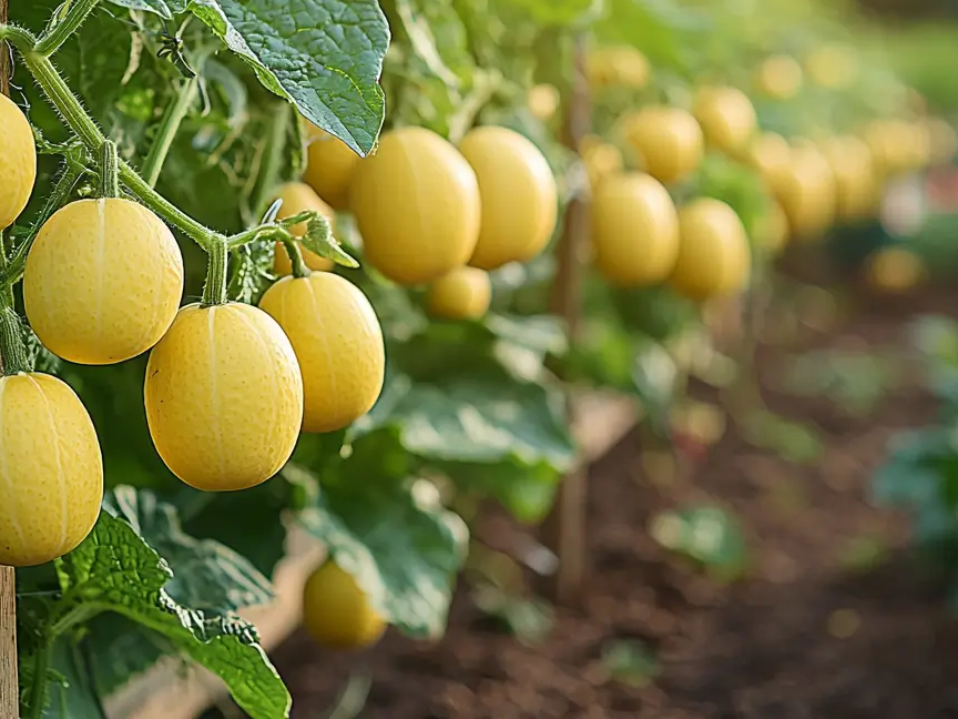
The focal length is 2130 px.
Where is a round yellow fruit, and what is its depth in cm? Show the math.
Location: (22, 471)
Endpoints: (22, 564), (23, 373)
Span in pixels = sqrt((23 - 22)^2 + (564 - 373)^2) = 191 px
True span ≈ 9.6 cm
Depth = focal length * true span / span in pixels = 2130 * 9.6 / 191 = 107.1 cm
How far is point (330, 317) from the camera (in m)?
1.194
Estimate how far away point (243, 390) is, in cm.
111.1
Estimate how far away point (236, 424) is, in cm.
111.3
